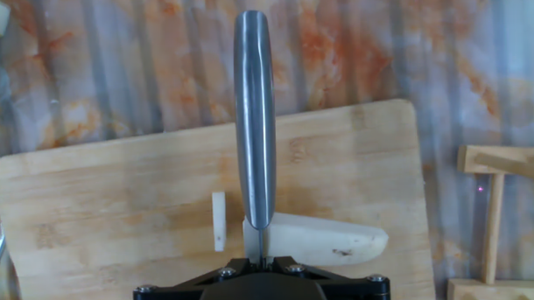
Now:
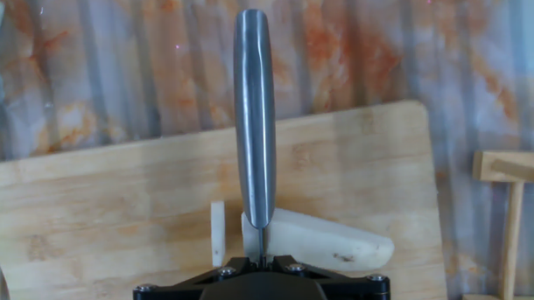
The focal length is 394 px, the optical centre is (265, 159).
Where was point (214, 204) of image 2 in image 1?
[215, 194]
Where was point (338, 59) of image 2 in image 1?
[331, 60]
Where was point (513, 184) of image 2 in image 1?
[494, 175]
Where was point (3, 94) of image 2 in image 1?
[9, 92]
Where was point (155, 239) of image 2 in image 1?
[158, 228]
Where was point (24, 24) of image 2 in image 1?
[31, 22]
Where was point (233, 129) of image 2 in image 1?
[232, 125]
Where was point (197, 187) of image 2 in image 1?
[198, 179]
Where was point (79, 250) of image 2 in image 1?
[85, 239]
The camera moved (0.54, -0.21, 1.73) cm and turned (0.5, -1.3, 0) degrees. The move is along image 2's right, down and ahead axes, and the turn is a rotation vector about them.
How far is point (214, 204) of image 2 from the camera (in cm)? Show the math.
Match in image 1: (215, 194)
Lens distortion: small
With the camera's turn undone = (215, 194) rotated by (-0.5, 1.3, 0) degrees = (224, 197)
Disparity in x = 224 − 214 = 10 px
Pixels from centre = 224 − 265 = -41 px
Depth = (focal length × move right − pixels from centre × move ahead) / disparity = (394 × 0.54 − (-41) × 1.73) / 10 = (212.76 − (-70.93)) / 10 = 283.69 / 10 = 28.4 cm
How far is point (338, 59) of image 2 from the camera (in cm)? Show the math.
Match in image 1: (331, 60)
Lens distortion: small
With the camera's turn undone = (331, 60) rotated by (-0.5, 1.3, 0) degrees = (340, 63)
Disparity in y = 63 − 59 = 4 px, too small to triangulate
Depth ≈ 30.1 cm
